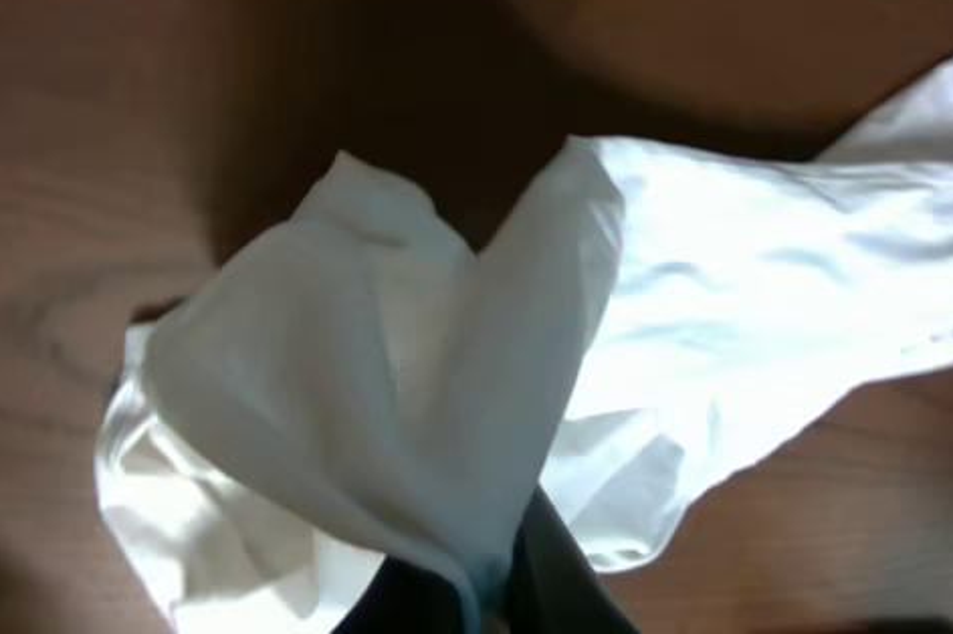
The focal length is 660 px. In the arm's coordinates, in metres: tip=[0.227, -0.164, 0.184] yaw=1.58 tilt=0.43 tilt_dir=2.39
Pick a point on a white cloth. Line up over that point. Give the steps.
White cloth: at (697, 287)
Going straight down, the gripper lands at: (343, 284)
Gap right in the picture ~ 0.161 m
Gap up in the picture ~ -0.004 m
Picture right, in the arm's axes = (cos(yaw), sin(yaw)) = (cos(1.58), sin(1.58)) = (-0.009, 1.000)
Picture up, in the arm's axes = (-sin(yaw), cos(yaw)) = (-1.000, -0.009)
Move = gap right * picture right + gap up * picture up = 0.161 * (-0.009, 1.000) + (-0.004) * (-1.000, -0.009) = (0.003, 0.161) m
Target = tip + move = (0.227, -0.164) + (0.003, 0.161) = (0.230, -0.003) m
Distance to move = sqrt(0.003**2 + 0.161**2) = 0.161 m
Lined up to begin with (within 0.02 m)? 0.161 >= 0.02, so no
